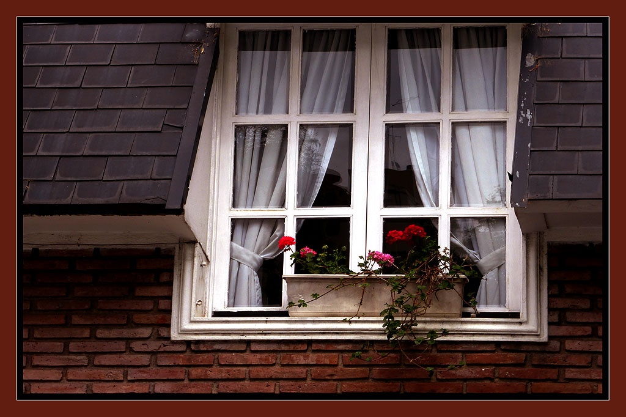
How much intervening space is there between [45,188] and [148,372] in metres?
1.25

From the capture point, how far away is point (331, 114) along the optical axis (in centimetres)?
1096

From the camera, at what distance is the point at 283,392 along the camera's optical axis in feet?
32.5

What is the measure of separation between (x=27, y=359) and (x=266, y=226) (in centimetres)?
171

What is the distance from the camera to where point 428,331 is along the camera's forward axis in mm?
9864

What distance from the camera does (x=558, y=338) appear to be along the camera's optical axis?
9.84 metres

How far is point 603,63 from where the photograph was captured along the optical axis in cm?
1003

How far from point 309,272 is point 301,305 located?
1.24ft

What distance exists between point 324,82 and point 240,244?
126 centimetres

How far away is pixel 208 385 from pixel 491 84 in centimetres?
273

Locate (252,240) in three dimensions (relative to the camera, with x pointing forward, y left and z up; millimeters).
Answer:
(10697, 381, -203)

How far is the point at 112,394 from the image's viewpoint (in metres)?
10.0

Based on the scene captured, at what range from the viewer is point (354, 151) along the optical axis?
10.8 meters

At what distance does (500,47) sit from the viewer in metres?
11.1

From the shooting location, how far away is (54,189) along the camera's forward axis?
9777 millimetres

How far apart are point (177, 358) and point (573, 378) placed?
233 centimetres

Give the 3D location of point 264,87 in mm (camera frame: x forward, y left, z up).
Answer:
(11207, 322, 800)

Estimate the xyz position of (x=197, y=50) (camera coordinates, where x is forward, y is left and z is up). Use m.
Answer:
(10.83, 0.74, 1.01)
